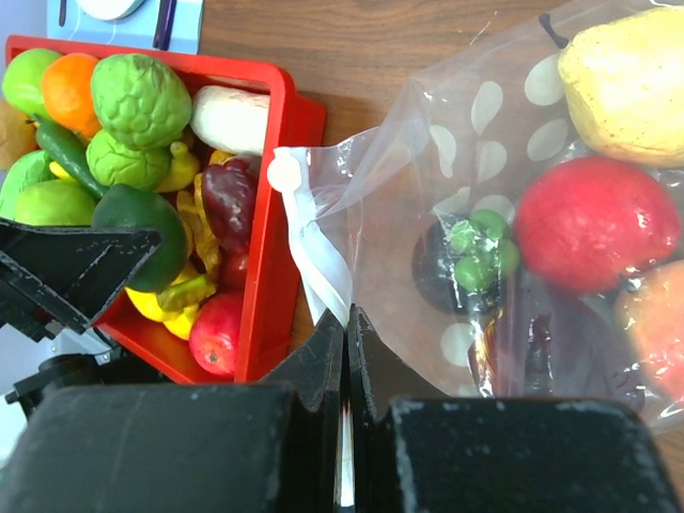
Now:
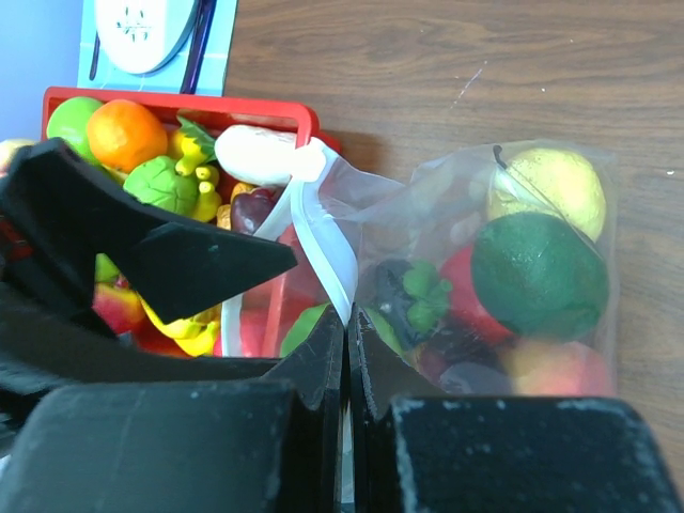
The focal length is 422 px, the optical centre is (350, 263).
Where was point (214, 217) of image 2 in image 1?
[191, 184]
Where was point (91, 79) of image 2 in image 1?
[61, 25]
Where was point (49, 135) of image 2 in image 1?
[5, 91]
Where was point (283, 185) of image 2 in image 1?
[261, 157]
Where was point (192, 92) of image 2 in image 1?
[166, 43]
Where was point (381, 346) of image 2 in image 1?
on the gripper
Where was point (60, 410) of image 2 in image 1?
on the gripper
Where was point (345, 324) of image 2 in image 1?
on the gripper
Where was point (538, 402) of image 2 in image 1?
on the gripper
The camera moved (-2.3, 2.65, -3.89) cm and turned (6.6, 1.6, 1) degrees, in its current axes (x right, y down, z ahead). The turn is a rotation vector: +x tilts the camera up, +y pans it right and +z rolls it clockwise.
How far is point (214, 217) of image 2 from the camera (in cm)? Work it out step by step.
In image 1: (191, 184)
Lens distortion: small
Corrected for the turn = (191, 184) rotated by (-6.6, -1.6, -1) degrees = (179, 236)
Shift in x = 179 - 214 = -35 px
Pixels from centre = 179 - 350 = -171 px
Depth = (focal length * move right - pixels from centre * move ahead) / shift = (422 * (-2.3) - (-171) * (-3.89)) / (-35) = (-970.6 - 665.19) / (-35) = -1635.79 / (-35) = 46.7 cm
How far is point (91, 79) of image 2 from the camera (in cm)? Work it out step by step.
In image 1: (61, 25)
Lens distortion: small
Corrected for the turn = (61, 25) rotated by (-6.6, -1.6, -1) degrees = (56, 86)
Shift in x = 56 - 91 = -35 px
Pixels from centre = 56 - 350 = -294 px
Depth = (focal length * move right - pixels from centre * move ahead) / shift = (422 * (-2.3) - (-294) * (-3.89)) / (-35) = (-970.6 - 1143.66) / (-35) = -2114.26 / (-35) = 60.4 cm
